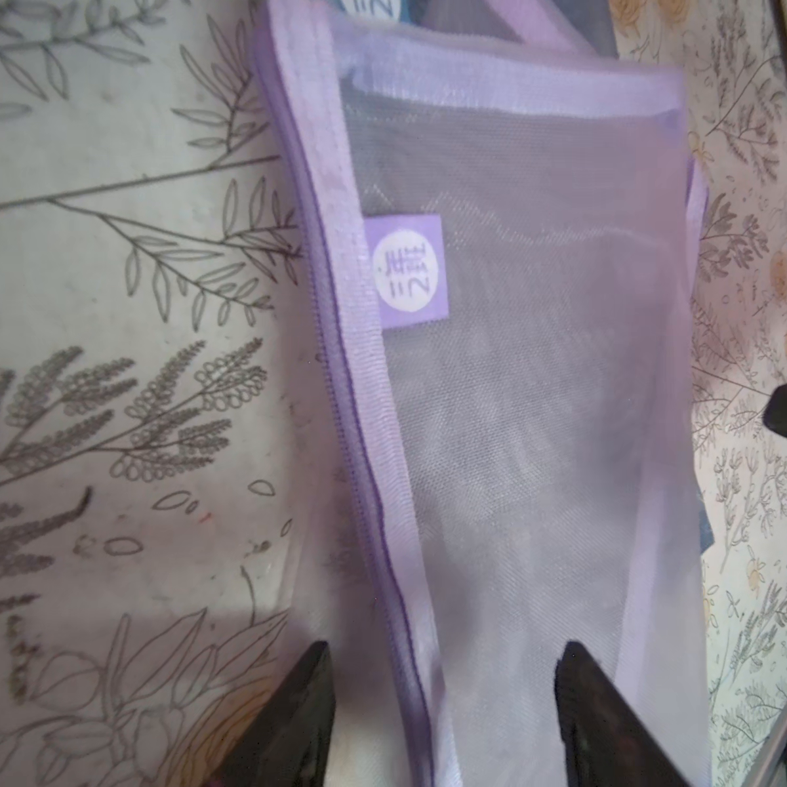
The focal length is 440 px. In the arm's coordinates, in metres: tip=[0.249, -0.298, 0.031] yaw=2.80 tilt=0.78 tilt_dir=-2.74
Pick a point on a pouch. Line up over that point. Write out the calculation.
Pouch: at (518, 409)
Going straight down, the gripper lands at: (430, 641)
Gap right in the picture: about 0.027 m
Gap up in the picture: about 0.051 m
Picture right, in the arm's axes = (cos(yaw), sin(yaw)) = (cos(2.80), sin(2.80)) = (-0.942, 0.335)
Picture up, in the arm's axes = (-sin(yaw), cos(yaw)) = (-0.335, -0.942)
Move = gap right * picture right + gap up * picture up = 0.027 * (-0.942, 0.335) + 0.051 * (-0.335, -0.942) = (-0.043, -0.039) m
Goal = tip + move = (0.249, -0.298) + (-0.043, -0.039) = (0.206, -0.337) m
Distance to move = sqrt((-0.043)^2 + (-0.039)^2) = 0.058 m
Lined up to begin with (within 0.02 m)? 0.058 >= 0.02, so no
